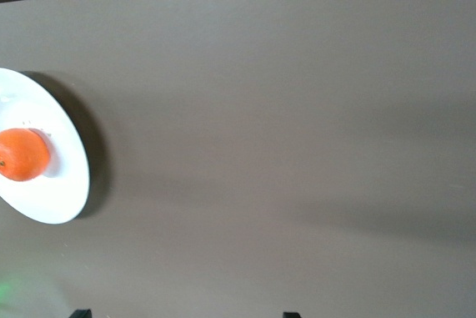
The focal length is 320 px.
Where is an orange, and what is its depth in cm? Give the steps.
Position in the image: (19, 153)
Opposite edges: (20, 128), (20, 181)
Span in the image = 181 − 128 = 53 px
Physical span ≈ 7.2 cm
Depth = focal length × physical span ÷ span in the image = 320 × 7.2 ÷ 53 = 43.5 cm
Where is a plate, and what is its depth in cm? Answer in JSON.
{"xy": [59, 194], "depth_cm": 49.1}
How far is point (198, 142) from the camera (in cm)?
37.8
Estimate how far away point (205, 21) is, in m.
0.317
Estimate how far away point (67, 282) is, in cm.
60.6
